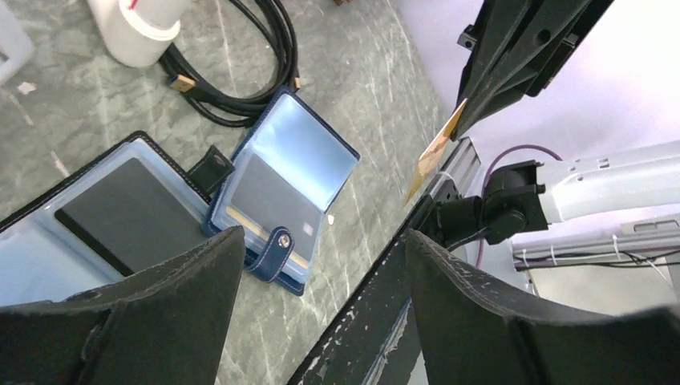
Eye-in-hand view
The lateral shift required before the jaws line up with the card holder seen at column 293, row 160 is 0.035 m to the left.
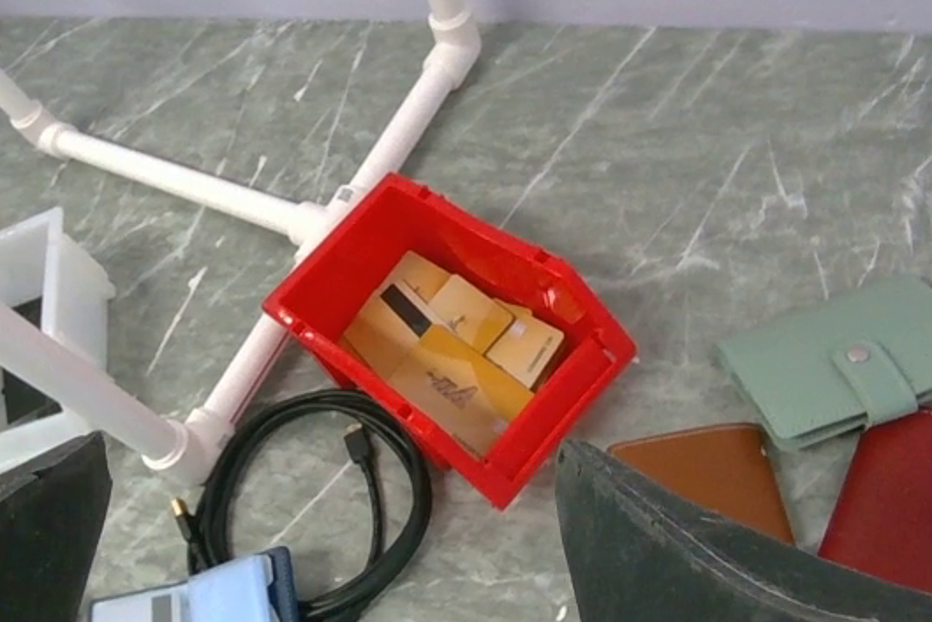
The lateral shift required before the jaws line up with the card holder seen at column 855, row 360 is 0.254 m to the right.
